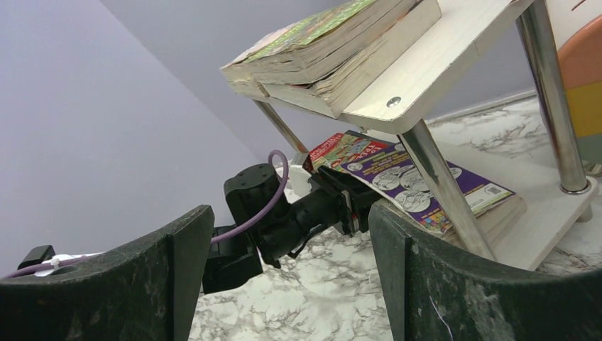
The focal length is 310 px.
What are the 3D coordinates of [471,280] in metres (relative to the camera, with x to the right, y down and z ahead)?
(0.033, 0.021, 0.061)

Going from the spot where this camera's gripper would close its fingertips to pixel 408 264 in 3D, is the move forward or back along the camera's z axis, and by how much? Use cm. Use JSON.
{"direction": "back", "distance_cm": 5.5}

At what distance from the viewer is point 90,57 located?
81.7 centimetres

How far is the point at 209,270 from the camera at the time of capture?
37.4 cm

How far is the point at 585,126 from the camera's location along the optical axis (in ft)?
1.271

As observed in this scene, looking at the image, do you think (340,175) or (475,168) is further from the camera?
(475,168)

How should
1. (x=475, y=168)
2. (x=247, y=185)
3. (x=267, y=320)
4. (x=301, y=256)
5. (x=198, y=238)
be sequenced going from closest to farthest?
(x=198, y=238)
(x=247, y=185)
(x=475, y=168)
(x=267, y=320)
(x=301, y=256)

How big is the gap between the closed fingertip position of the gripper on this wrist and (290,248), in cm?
27.3

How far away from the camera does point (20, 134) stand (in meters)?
0.678

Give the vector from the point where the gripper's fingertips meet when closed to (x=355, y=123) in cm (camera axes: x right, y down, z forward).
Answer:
(5.3, -6.2, 12.8)

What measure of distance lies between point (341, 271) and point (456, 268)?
0.570 meters

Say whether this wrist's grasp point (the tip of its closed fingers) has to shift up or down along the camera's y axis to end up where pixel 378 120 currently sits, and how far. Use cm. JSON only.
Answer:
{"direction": "up", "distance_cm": 5.9}

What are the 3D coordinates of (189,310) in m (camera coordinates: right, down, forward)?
(-0.043, 0.052, 0.116)

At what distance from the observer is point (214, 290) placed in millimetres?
385

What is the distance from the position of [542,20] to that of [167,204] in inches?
35.32

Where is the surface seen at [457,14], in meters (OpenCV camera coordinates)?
(0.139, -0.143, 0.276)

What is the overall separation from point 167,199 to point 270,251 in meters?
0.609

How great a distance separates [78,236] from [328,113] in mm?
733

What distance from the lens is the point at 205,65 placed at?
3.050ft

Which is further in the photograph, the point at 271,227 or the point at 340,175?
the point at 340,175

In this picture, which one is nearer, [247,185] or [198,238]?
[198,238]

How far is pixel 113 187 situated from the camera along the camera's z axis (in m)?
0.795

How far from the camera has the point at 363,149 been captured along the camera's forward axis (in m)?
0.609

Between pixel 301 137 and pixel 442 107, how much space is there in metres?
0.434

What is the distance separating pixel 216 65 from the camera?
0.914m

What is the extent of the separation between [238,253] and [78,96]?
701 mm

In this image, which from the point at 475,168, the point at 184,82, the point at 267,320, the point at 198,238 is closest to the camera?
the point at 198,238
